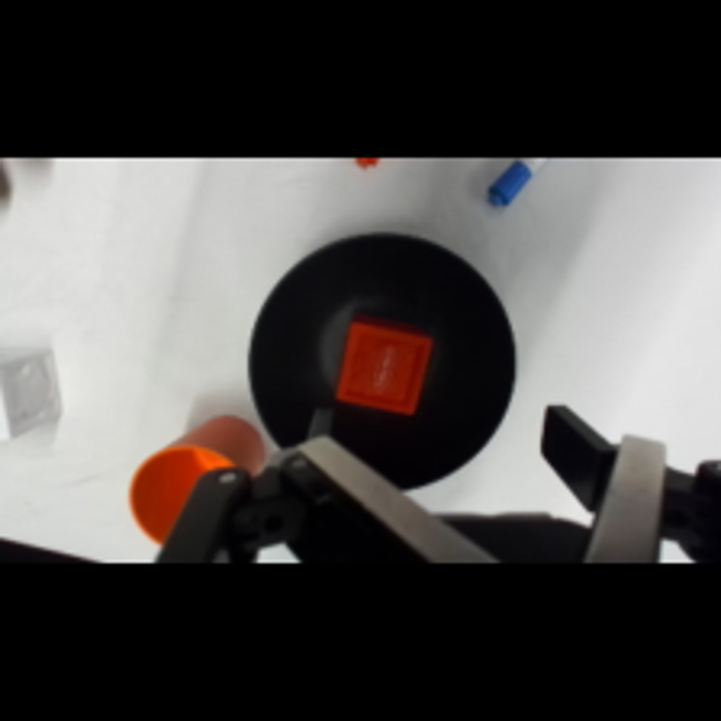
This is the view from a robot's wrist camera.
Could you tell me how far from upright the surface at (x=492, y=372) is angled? about 23 degrees
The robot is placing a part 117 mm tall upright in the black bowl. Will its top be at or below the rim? no
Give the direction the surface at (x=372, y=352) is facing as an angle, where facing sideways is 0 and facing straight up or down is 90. about 87 degrees
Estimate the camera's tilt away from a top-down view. about 12 degrees
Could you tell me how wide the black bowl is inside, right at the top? about 164 mm
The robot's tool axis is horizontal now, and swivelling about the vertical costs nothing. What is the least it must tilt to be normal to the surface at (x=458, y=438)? about 24 degrees
